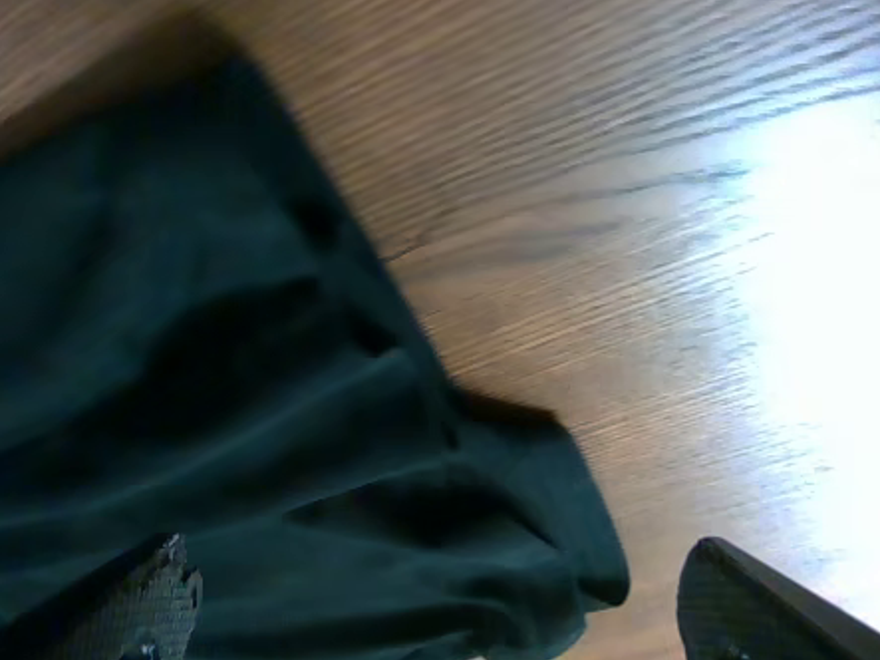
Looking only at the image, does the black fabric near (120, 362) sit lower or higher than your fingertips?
higher

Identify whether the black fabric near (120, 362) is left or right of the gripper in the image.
left

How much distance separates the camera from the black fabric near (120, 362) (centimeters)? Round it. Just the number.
19

